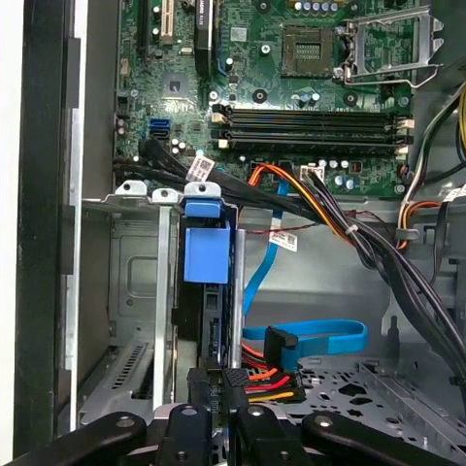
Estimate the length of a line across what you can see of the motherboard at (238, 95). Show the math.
True size ~ 24.5 cm
Endpoints: (117, 93), (410, 99)
Size in pixels = sqrt((410 - 117)**2 + (99 - 93)**2) = 293 px
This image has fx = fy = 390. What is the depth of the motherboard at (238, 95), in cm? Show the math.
Depth = focal length * true size / size in pixels = 390 * 24.5 / 293 = 32.6 cm
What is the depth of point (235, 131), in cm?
31.8
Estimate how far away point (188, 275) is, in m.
0.186
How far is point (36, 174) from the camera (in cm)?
17.1
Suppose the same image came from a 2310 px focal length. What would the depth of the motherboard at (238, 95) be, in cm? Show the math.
Depth = focal length * true size / size in pixels = 2310 * 24.5 / 293 = 193.2 cm
